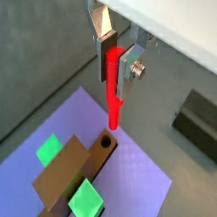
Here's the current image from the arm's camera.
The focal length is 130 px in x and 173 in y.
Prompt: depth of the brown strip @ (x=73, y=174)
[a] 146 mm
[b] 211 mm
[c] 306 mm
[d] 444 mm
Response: [a] 146 mm

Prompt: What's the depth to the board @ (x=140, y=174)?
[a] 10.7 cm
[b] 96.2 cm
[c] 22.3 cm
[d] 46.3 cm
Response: [c] 22.3 cm

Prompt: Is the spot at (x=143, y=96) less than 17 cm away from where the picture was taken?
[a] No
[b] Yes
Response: [a] No

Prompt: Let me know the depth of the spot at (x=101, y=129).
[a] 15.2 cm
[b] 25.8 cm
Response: [b] 25.8 cm

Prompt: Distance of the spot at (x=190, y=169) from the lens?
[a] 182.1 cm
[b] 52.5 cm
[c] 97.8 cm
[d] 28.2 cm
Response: [d] 28.2 cm

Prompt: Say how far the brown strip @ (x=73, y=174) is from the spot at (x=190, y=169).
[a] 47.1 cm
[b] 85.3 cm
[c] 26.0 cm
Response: [c] 26.0 cm

